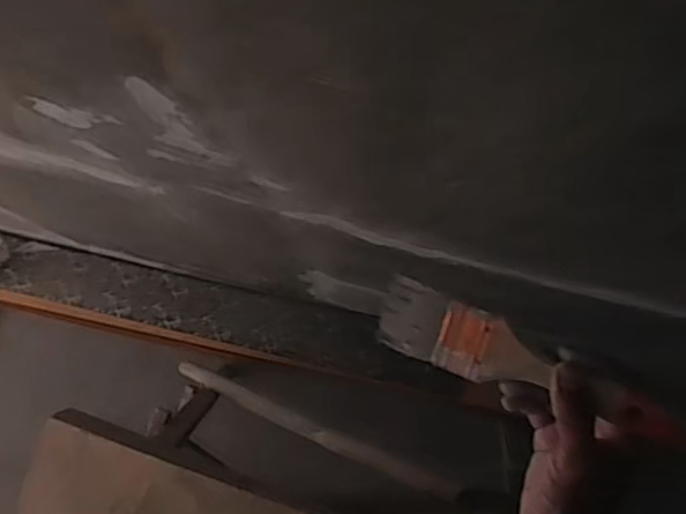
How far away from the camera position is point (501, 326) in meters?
0.42

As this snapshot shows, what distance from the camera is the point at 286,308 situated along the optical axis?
2412 millimetres

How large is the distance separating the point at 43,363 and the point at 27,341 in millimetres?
102

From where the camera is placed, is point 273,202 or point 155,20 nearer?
point 155,20

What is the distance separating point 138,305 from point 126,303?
0.149 feet

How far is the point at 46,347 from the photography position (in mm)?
2631

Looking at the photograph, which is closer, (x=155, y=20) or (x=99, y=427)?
(x=155, y=20)

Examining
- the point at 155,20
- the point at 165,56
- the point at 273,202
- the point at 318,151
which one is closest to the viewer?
the point at 155,20

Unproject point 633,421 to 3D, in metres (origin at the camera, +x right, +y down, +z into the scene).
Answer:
(0.172, 0.097, 0.392)

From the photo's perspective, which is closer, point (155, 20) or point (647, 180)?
point (155, 20)

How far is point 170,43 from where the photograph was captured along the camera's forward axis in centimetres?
56.4

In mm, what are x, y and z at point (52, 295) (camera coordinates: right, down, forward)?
(-1082, 151, 2575)

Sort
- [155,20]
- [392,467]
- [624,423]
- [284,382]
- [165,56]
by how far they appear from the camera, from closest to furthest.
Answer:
[624,423]
[155,20]
[165,56]
[392,467]
[284,382]

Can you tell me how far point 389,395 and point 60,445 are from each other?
3.489 ft

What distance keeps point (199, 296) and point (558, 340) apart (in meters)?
1.50

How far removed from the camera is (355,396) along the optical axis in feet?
7.89

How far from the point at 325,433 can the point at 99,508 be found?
27.80 inches

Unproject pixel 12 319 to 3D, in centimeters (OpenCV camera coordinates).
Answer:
(-124.1, 24.2, 258.4)

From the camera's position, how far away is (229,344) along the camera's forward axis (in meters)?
2.57

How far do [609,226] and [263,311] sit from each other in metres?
1.68

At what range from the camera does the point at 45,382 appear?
2.65m

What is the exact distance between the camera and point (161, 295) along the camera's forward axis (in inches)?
99.90

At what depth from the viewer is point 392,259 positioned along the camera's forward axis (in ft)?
4.92
